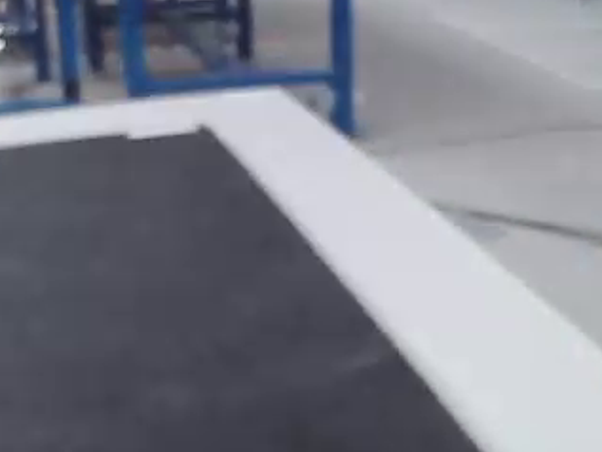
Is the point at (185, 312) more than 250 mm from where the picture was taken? yes
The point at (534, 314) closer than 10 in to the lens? no
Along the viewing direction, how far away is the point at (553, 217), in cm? 262.0 cm
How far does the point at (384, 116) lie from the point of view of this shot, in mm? 3456 mm
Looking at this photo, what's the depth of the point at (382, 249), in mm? 698 mm
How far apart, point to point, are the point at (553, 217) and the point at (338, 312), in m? 2.112 m
